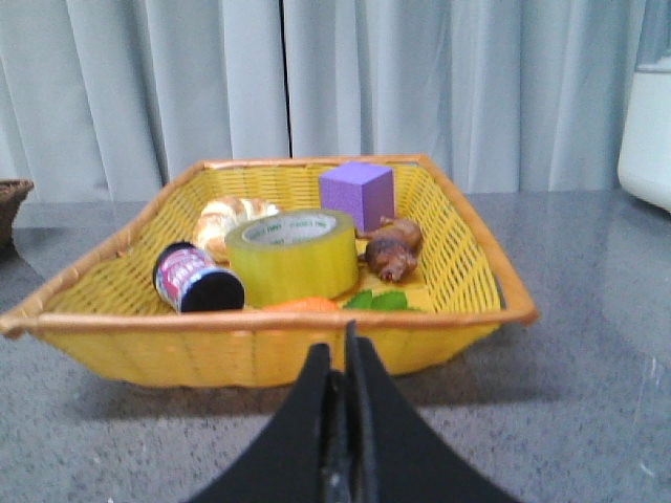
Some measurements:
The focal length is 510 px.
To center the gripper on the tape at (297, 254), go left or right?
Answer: left
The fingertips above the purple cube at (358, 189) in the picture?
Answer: nope
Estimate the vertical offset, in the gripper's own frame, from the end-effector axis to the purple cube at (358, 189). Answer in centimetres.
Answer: 6.6 centimetres down
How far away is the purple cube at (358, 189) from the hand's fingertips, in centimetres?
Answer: about 42.1 centimetres
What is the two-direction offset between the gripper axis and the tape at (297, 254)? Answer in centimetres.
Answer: 3.2 centimetres to the left / 7.7 centimetres down
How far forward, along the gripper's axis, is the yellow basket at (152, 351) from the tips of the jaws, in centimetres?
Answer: about 14.7 centimetres
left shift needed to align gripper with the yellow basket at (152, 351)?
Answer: yep
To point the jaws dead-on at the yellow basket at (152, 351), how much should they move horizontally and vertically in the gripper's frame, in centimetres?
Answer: 10.3 centimetres to the left / 8.7 centimetres down
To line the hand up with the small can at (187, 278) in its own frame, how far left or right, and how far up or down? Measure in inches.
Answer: 4.2 inches to the left / 3.2 inches down
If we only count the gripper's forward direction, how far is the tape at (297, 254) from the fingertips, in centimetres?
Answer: about 26.5 centimetres
